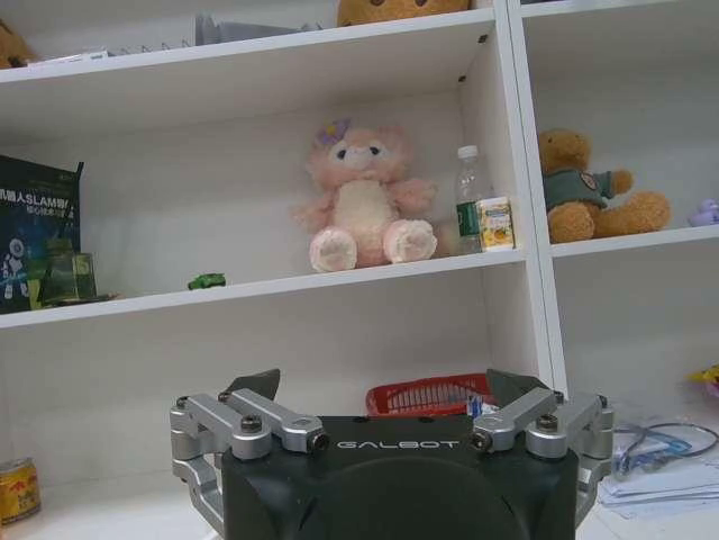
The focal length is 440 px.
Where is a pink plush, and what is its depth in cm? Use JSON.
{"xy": [355, 222], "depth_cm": 72.2}
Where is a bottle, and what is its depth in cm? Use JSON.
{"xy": [467, 196], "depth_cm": 72.5}
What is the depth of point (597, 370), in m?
0.873
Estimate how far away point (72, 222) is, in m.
0.847
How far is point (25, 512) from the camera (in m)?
0.736
